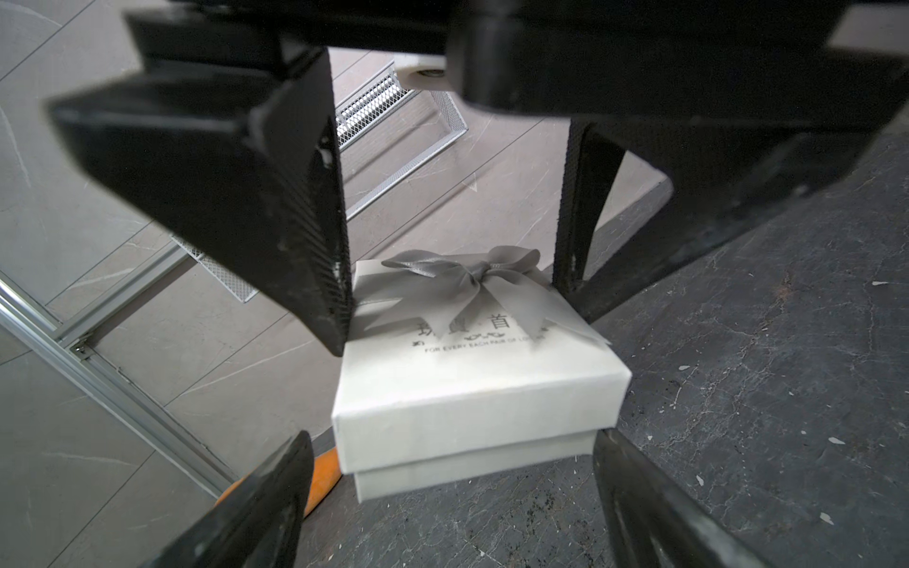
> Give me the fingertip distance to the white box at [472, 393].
0.029 m.
